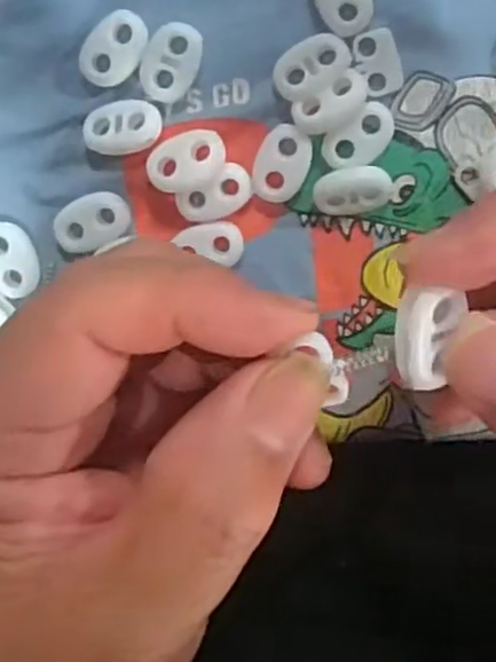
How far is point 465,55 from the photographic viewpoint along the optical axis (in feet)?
0.66

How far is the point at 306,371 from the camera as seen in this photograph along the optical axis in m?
0.14

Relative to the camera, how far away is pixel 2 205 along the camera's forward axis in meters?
0.23

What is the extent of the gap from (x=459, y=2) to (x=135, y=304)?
0.13 metres

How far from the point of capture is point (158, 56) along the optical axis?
205 millimetres

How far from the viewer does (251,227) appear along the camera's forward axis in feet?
0.73

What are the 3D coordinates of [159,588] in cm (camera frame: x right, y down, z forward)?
(-1.4, 4.2, 13.9)

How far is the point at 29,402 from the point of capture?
0.450 feet

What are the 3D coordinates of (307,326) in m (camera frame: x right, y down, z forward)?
(0.011, -0.001, 0.141)

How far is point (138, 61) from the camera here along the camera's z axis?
20.7cm

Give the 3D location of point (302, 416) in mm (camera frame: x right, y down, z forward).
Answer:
(10, 15, 145)

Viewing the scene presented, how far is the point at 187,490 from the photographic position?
135mm

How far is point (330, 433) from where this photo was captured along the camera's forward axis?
0.789 feet
